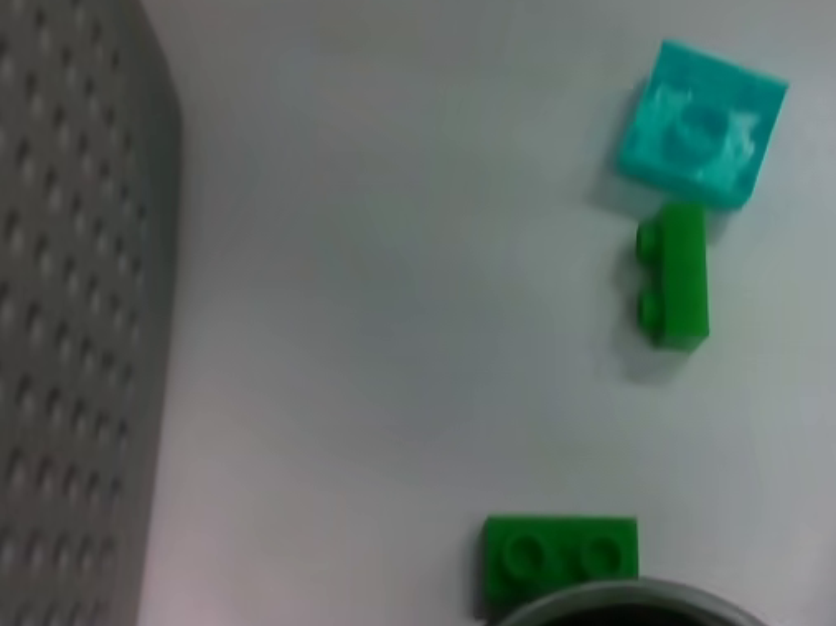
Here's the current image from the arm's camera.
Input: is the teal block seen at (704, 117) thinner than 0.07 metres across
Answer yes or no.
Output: yes
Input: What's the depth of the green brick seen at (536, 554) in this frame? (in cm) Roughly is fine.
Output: 20
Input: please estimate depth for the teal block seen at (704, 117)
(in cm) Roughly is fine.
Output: 23
